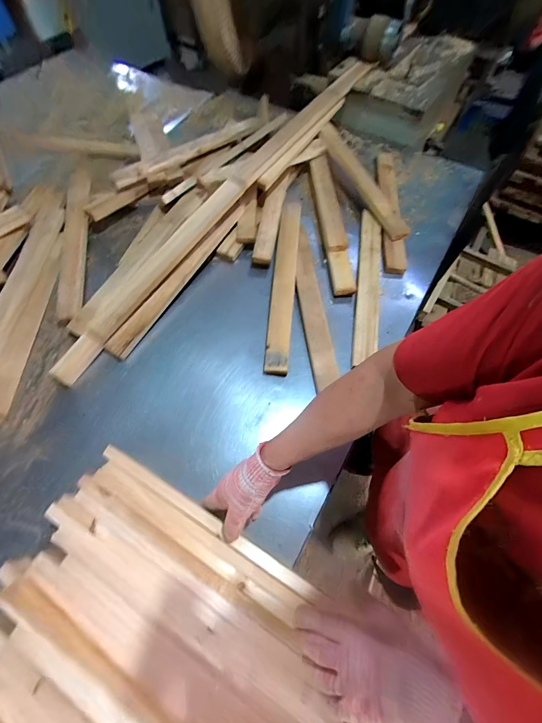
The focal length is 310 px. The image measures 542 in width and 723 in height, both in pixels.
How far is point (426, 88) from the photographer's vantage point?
1128 millimetres

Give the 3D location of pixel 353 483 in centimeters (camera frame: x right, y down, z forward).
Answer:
(32.8, 48.5, 121.3)

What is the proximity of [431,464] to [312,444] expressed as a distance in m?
0.168

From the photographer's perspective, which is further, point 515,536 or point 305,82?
point 305,82

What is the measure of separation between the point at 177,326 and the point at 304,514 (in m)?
0.485

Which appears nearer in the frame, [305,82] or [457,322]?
[457,322]

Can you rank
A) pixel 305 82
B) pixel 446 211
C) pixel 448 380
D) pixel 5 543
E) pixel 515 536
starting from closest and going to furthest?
pixel 515 536, pixel 448 380, pixel 5 543, pixel 446 211, pixel 305 82

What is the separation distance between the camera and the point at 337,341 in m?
0.688

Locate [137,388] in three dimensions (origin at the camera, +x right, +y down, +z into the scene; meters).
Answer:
(-0.289, 0.059, 0.662)

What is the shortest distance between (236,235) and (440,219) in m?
0.653

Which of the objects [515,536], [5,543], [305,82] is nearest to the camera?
[515,536]

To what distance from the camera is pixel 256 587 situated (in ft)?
1.473

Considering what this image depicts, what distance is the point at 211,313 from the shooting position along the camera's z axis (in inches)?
29.34

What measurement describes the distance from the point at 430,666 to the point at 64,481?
2.029ft

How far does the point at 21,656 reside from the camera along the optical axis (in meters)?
0.420

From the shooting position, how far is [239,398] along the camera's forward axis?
2.108 ft

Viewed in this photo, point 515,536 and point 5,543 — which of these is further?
point 5,543

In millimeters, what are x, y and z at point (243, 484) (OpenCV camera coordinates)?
(-40, 175, 437)

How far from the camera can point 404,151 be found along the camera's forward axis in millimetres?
1095

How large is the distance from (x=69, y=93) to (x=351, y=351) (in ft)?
5.116

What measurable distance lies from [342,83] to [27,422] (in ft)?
5.177

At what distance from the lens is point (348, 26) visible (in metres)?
1.104

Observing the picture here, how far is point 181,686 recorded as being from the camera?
398 mm
